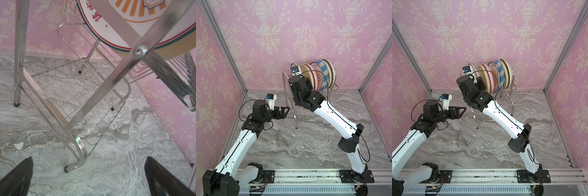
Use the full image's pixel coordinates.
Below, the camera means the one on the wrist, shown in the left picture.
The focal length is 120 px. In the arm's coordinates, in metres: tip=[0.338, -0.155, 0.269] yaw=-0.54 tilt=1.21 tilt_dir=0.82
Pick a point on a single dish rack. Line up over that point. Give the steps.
Single dish rack: at (20, 40)
Spot straight below the gripper: (35, 186)
Error right in the picture: about -0.107 m
Error up in the picture: about 0.173 m
Picture right, in the arm's axes = (cos(yaw), sin(yaw)) = (cos(-0.54), sin(-0.54)) = (0.858, -0.514)
Picture up, in the arm's axes = (-sin(yaw), cos(yaw)) = (0.514, 0.858)
Move = error right * picture right + error up * picture up = -0.107 * (0.858, -0.514) + 0.173 * (0.514, 0.858) = (-0.003, 0.203) m
Goal = tip + move = (0.338, -0.155) + (-0.003, 0.203) = (0.335, 0.048) m
Length of the move = sqrt((-0.003)^2 + 0.203^2) = 0.203 m
Lined up already (within 0.02 m)? 0.203 >= 0.02, so no
